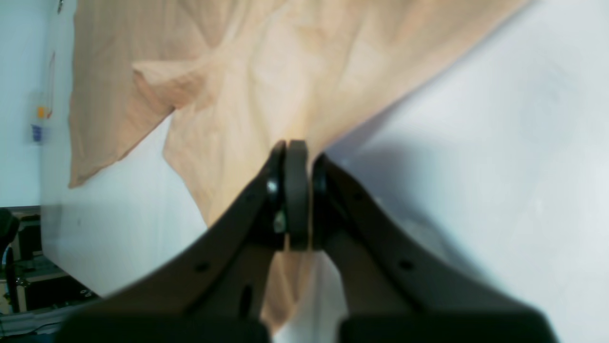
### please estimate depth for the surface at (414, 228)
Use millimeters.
107 mm.

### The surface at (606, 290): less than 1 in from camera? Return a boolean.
False

